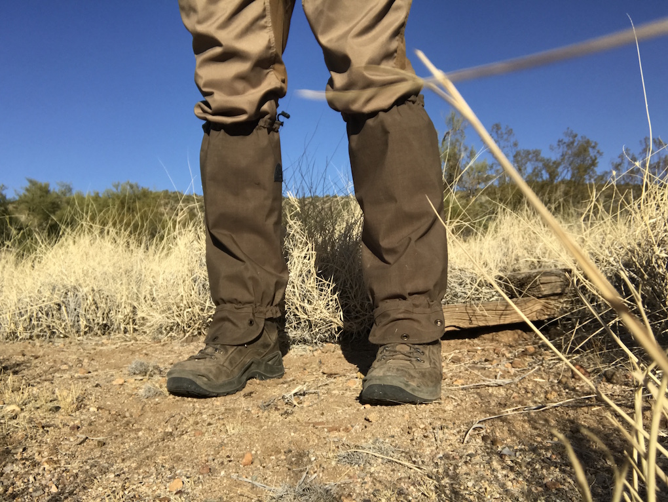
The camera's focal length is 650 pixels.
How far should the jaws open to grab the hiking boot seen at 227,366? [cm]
10.2 cm
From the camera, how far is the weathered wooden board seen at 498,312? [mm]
1557 mm
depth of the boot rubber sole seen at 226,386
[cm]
126.4 cm
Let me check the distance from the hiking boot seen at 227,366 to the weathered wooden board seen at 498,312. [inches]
26.2 in
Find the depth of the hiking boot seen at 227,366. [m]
1.289 m
